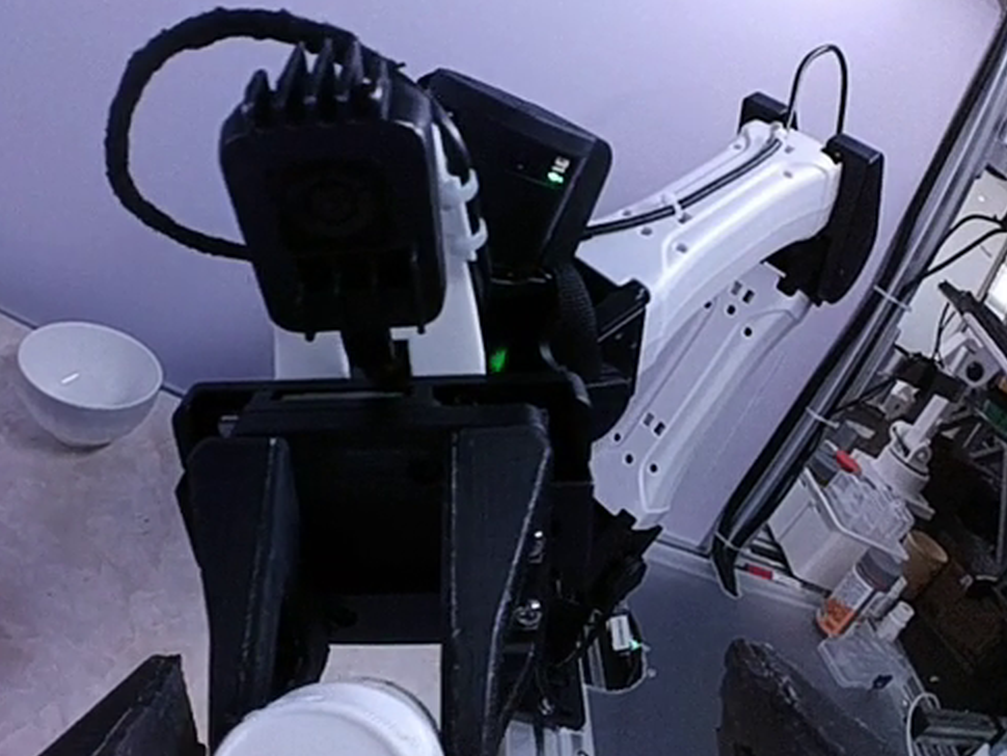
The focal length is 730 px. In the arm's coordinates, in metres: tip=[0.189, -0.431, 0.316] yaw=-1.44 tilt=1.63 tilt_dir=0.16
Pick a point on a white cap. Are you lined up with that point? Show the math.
White cap: pixel (337, 754)
Spot straight below the gripper: (433, 730)
Gap right in the image ≈ -0.016 m
Gap up in the image ≈ -0.013 m
Image right, in the arm's axes = (cos(yaw), sin(yaw)) = (cos(-1.44), sin(-1.44)) = (0.130, -0.991)
Image up, in the arm's axes = (-sin(yaw), cos(yaw)) = (0.991, 0.130)
Move = gap right * image right + gap up * image up = -0.016 * (0.130, -0.991) + (-0.013) * (0.991, 0.130) = (-0.015, 0.014) m
Goal = tip + move = (0.189, -0.431) + (-0.015, 0.014) = (0.174, -0.417) m
Length of the move = sqrt((-0.015)^2 + 0.014^2) = 0.021 m
Lined up (within 0.02 m)? 0.021 >= 0.02, so no
